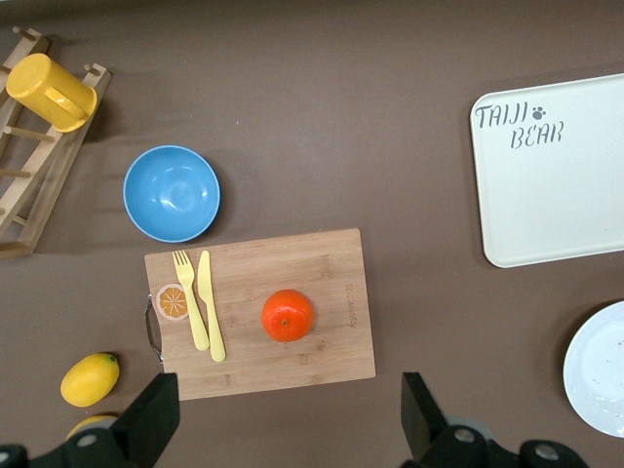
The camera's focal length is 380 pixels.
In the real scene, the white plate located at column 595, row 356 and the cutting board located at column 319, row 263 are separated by eighteen inches, point to point.
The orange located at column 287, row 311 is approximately three inches in width.
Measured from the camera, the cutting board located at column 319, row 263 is twenty-three inches away.
